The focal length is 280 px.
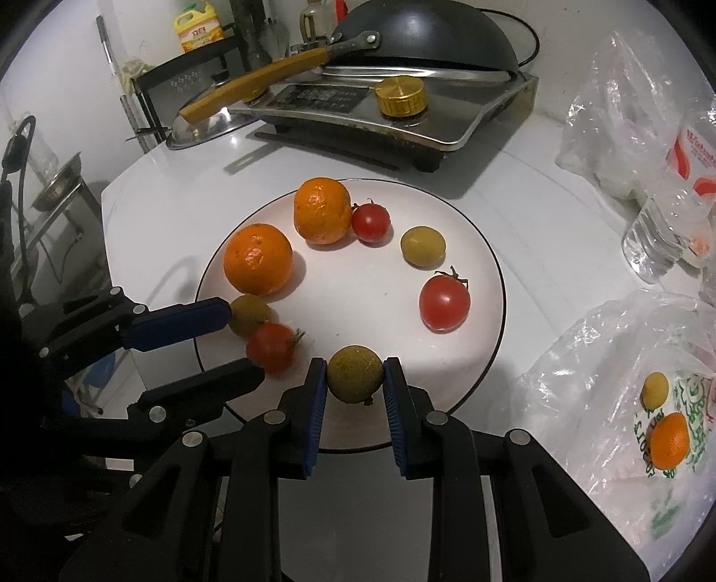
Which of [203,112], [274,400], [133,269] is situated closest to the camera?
[274,400]

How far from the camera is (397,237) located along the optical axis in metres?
0.18

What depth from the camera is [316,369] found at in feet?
0.36

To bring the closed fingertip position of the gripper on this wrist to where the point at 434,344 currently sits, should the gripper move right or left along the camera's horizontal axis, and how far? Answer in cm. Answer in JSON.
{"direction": "right", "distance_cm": 4.2}

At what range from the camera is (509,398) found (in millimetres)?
123

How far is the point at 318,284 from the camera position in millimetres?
172

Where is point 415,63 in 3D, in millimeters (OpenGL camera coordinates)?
(69, 259, -224)

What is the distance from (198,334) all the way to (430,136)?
0.622ft

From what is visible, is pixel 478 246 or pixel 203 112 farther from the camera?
pixel 203 112

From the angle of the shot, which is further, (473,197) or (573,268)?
(473,197)

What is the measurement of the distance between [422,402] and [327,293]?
97 mm

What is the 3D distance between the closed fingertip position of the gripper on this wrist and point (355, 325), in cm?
3.1

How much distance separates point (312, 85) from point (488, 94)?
18.5cm

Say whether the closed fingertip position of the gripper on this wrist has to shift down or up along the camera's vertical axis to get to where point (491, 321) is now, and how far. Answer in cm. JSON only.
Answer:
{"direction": "up", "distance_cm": 2.2}

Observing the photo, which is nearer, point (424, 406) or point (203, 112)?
point (424, 406)

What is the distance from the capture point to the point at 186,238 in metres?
0.23

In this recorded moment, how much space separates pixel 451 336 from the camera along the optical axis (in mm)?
141

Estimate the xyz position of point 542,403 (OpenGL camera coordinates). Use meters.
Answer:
(0.102, -0.060, -0.115)

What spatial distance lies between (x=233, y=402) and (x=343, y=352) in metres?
0.06

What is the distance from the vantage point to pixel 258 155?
0.31m

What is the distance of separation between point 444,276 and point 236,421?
0.14 metres

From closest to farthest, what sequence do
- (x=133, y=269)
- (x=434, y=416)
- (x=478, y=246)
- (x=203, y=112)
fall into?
(x=434, y=416) → (x=478, y=246) → (x=203, y=112) → (x=133, y=269)

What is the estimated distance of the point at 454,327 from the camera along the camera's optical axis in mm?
142

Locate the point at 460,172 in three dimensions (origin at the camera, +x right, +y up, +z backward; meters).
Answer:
(0.105, 0.119, -0.240)

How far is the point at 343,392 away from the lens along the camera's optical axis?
106mm

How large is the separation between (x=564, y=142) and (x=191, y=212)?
0.45 m

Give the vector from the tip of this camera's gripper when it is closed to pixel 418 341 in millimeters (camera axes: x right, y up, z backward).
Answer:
(34, 10, -16)
